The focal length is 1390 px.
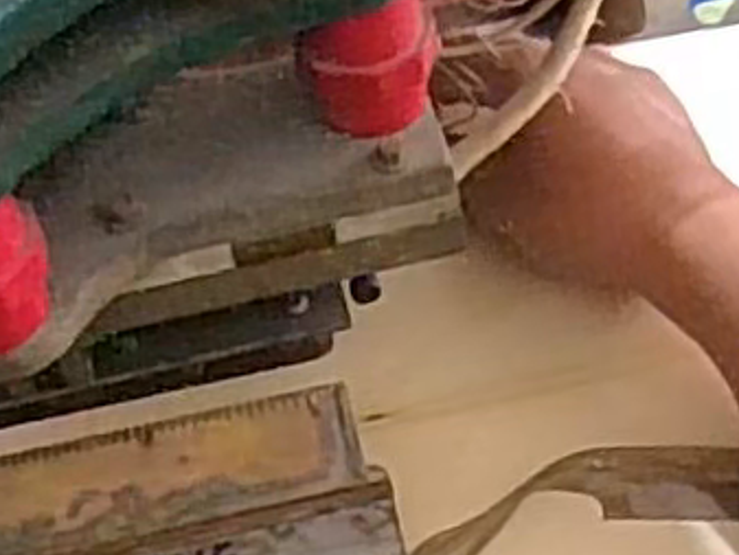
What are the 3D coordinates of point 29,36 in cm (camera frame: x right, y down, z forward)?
(-7.8, -5.6, 32.1)

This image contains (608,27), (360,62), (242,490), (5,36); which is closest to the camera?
(5,36)

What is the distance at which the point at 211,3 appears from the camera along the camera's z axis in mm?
350

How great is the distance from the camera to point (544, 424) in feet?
1.552

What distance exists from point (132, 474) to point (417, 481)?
96 mm

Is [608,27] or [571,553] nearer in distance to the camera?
[571,553]

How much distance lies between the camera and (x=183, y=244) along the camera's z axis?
0.392m

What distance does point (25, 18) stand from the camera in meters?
0.318

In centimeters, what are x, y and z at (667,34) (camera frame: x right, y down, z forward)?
(13.3, -10.8, 61.8)

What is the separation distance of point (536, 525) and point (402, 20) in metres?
0.169

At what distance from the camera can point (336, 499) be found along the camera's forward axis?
1.430 feet

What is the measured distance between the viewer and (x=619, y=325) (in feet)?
1.618

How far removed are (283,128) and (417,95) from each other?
3.9 cm

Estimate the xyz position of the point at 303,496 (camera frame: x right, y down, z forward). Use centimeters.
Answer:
(-2.1, 6.8, 43.4)

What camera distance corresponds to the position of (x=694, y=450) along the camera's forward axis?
1.474 ft

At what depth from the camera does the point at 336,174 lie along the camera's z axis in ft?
1.290

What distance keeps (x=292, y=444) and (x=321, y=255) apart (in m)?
0.063

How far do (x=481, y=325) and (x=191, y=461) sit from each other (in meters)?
0.129

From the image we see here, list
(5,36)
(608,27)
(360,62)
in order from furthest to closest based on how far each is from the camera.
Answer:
(608,27) → (360,62) → (5,36)

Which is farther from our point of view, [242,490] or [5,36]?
[242,490]

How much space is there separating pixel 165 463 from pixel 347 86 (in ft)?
0.430

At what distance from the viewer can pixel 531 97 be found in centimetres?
43.5
